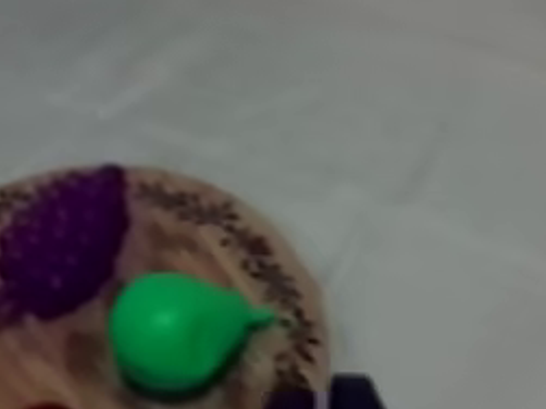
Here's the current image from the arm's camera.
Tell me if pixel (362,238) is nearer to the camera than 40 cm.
No
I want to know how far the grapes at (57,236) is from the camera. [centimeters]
48.6 cm
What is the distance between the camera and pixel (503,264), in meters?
0.516 m
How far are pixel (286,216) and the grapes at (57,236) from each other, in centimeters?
15.1 cm
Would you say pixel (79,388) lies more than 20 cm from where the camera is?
Yes
